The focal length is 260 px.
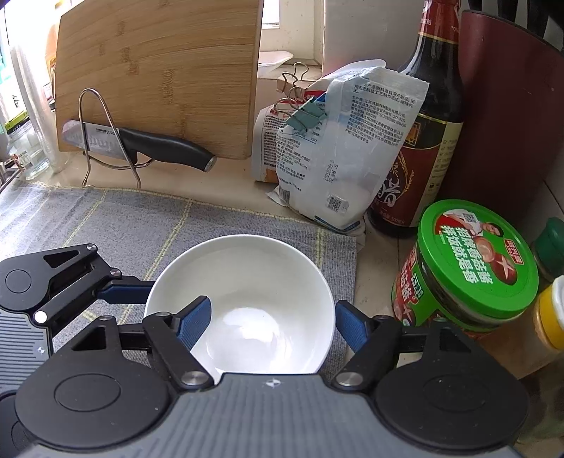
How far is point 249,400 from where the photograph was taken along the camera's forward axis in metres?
0.050

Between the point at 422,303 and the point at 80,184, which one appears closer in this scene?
the point at 422,303

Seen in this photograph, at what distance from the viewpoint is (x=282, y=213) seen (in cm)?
27.2

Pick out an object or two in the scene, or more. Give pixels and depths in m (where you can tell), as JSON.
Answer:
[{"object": "tabletop", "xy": [226, 190], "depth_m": 0.300}, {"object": "wire stand", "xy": [106, 141]}]

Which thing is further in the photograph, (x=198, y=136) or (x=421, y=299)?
(x=198, y=136)

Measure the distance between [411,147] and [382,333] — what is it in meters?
0.153

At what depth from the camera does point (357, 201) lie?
0.208m

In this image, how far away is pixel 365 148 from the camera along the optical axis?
182 millimetres

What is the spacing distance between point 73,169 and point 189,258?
425 millimetres

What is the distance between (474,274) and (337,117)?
0.496 ft

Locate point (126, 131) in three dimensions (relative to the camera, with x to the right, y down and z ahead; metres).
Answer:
(-0.167, -0.126, 0.246)

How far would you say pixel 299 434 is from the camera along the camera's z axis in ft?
0.131

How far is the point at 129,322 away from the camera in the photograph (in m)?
0.191

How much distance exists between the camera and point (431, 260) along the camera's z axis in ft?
0.429

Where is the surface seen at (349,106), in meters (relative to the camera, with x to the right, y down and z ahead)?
(0.058, -0.102, 0.175)

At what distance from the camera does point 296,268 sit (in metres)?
0.150

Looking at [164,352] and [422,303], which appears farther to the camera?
[422,303]

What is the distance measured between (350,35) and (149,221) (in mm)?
299
